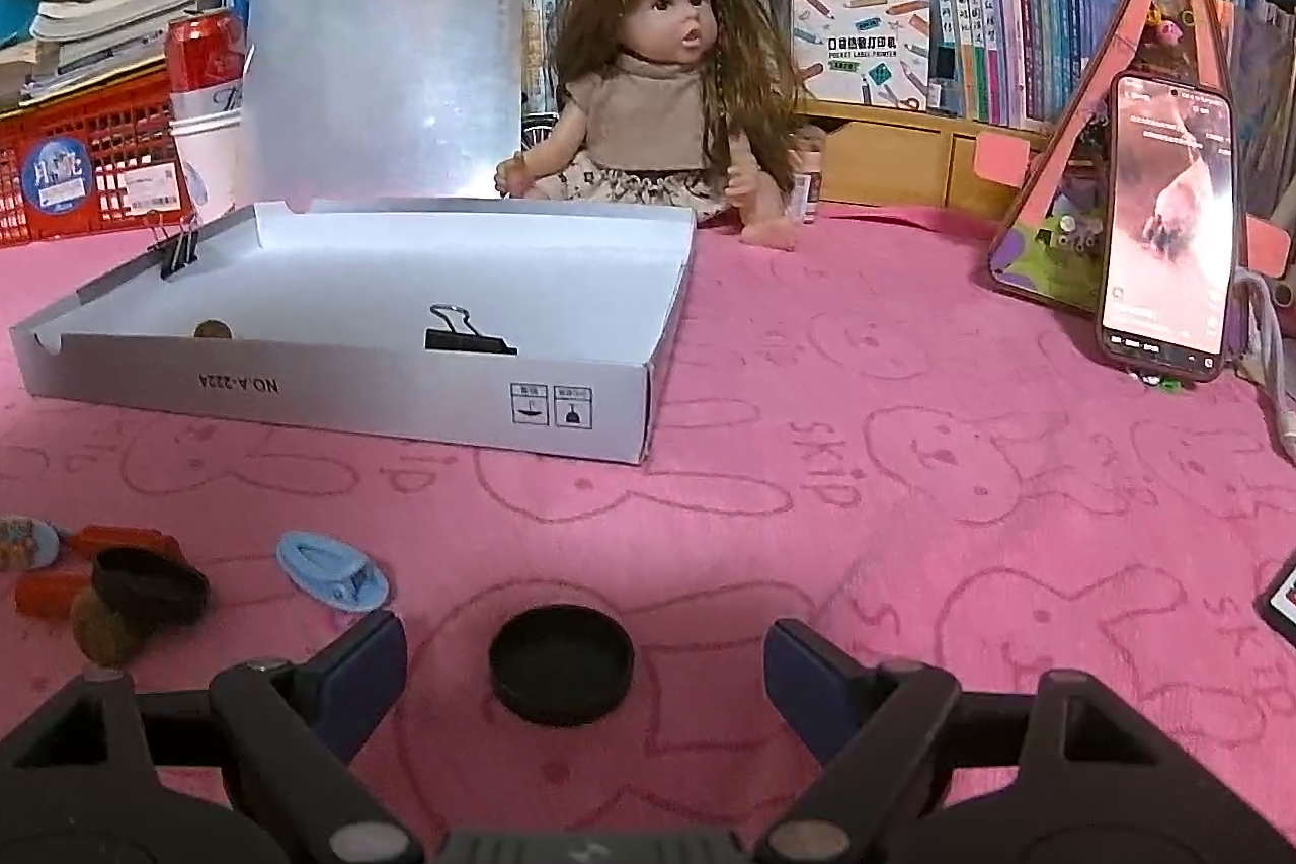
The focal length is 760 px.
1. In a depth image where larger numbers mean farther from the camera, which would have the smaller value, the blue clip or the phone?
the blue clip
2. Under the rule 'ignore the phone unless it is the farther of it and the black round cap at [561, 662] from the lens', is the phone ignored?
no
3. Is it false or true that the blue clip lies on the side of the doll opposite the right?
true
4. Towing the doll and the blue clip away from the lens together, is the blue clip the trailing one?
yes
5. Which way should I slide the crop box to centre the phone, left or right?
right
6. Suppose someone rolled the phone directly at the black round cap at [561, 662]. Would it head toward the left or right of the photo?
left
